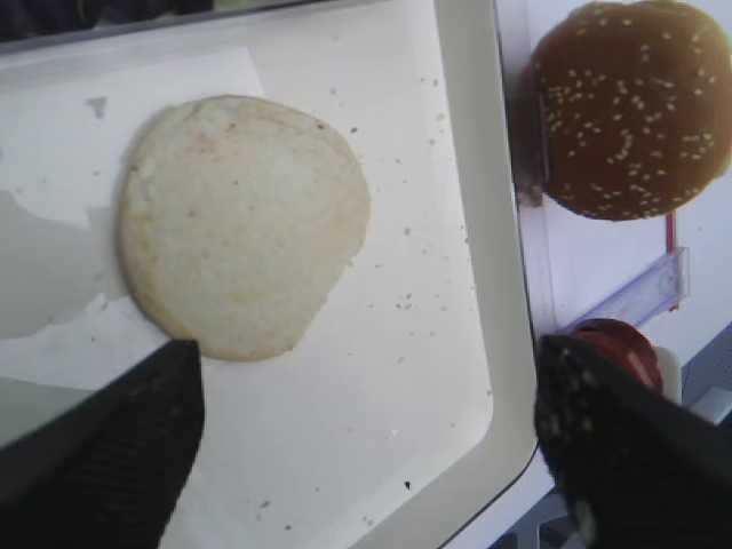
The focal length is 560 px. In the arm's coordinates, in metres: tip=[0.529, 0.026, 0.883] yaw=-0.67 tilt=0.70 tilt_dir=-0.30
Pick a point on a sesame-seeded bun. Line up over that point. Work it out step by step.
Sesame-seeded bun: at (634, 77)
Where the gripper would land: (210, 305)
Offset right in the picture ≈ 0.139 m
Offset up in the picture ≈ 0.077 m
Picture right, in the arm's axes = (cos(yaw), sin(yaw)) = (cos(-0.67), sin(-0.67)) = (0.784, -0.621)
Picture up, in the arm's axes = (-sin(yaw), cos(yaw)) = (0.621, 0.784)
Move = offset right × picture right + offset up × picture up = 0.139 × (0.784, -0.621) + 0.077 × (0.621, 0.784) = (0.157, -0.026) m
New position = tip + move = (0.529, 0.026) + (0.157, -0.026) = (0.686, 0.000) m
Length of the move = √(0.157² + (-0.026)²) = 0.159 m
Already lined up (within 0.02 m)? 0.159 ≥ 0.02, so no
